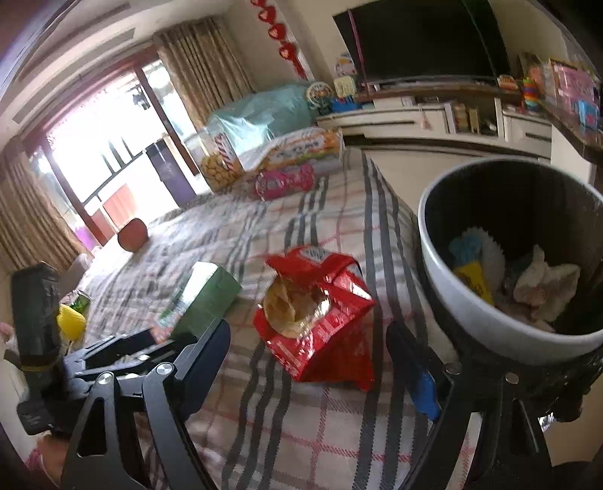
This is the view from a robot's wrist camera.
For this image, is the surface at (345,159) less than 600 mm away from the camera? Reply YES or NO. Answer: YES.
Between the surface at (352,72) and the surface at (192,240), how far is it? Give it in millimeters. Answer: 2058 mm.
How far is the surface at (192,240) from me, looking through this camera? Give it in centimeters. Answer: 33.8 cm.
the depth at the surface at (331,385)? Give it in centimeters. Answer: 11.4 cm.
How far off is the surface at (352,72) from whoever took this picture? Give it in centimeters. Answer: 151.3 cm.
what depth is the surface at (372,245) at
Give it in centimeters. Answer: 16.4 cm.
